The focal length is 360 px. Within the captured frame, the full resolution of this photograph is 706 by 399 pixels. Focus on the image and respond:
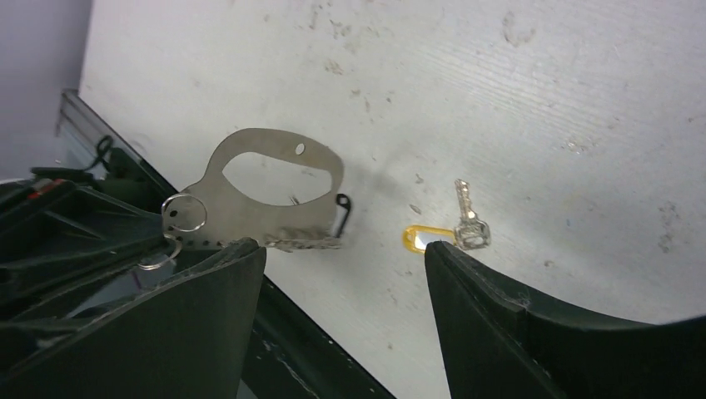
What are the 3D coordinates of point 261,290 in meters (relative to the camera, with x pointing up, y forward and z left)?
(-0.102, 0.400, 0.098)

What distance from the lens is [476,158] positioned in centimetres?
26.6

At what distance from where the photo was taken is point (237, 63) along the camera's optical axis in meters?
0.391

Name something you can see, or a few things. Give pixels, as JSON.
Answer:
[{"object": "keyring", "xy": [472, 233]}]

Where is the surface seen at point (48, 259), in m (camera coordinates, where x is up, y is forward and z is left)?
(-0.031, 0.180, 0.152)

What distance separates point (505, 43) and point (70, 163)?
0.709 metres

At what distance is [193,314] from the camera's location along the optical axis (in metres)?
0.077

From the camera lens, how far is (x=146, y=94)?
0.488 meters

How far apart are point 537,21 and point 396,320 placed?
0.820ft

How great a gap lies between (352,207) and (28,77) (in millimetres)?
609

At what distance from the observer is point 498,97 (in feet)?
0.835

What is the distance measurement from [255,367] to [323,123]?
0.287m

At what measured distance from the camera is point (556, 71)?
0.234 m

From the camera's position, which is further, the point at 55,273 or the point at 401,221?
the point at 401,221

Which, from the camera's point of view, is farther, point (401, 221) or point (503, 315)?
point (401, 221)

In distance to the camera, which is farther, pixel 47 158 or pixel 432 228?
pixel 47 158

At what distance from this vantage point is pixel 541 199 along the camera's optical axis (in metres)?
0.245

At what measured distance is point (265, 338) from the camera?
0.401 meters
